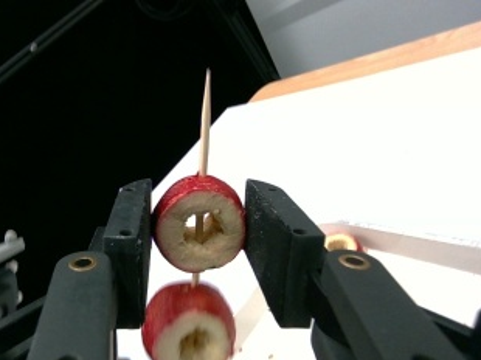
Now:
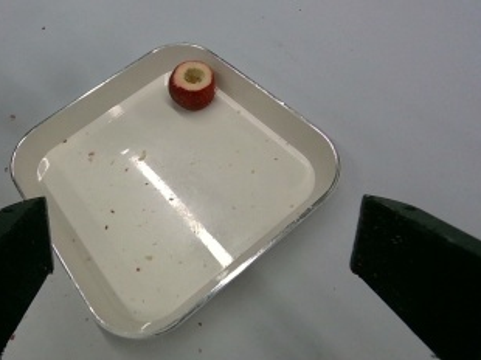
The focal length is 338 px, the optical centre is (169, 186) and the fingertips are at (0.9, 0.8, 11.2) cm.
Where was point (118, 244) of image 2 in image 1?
out of view
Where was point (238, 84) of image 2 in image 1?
[386, 239]
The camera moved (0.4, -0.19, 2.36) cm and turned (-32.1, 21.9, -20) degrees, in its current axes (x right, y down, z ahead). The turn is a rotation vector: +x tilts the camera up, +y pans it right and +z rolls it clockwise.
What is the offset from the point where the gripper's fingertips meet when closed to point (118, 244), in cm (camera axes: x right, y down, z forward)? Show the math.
Match in image 1: out of view, so can't triangulate
Depth ≈ 18.4 cm
Right of the camera = (x - centre x) × depth / focal length = (118 - 169) × 18.4 / 338 = -2.8 cm
Down from the camera = (y - centre y) × depth / focal length = (244 - 186) × 18.4 / 338 = 3.2 cm
From the fingertips = (right, down, depth) - fingertips = (-2.8, 3.2, 18.4) - (0.9, 0.8, 11.2) = (-3.7, 2.4, 7.2) cm
Between the fingers? no
